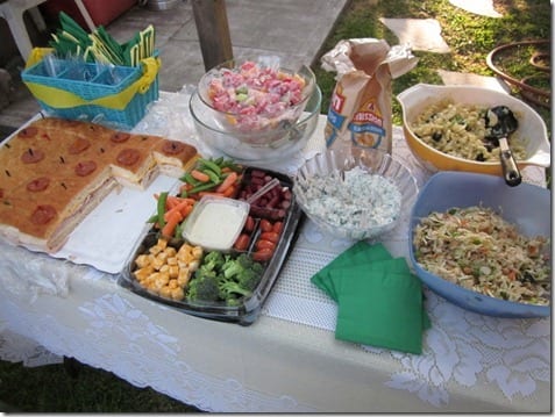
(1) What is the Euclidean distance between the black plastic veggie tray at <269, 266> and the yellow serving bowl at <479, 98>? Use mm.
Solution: Approx. 548 mm.
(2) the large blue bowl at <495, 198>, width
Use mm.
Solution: Approx. 243 mm.
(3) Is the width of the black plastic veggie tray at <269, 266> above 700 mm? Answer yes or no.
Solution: No.
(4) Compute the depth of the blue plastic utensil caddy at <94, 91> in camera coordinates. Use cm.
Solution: Approx. 133.3 cm.
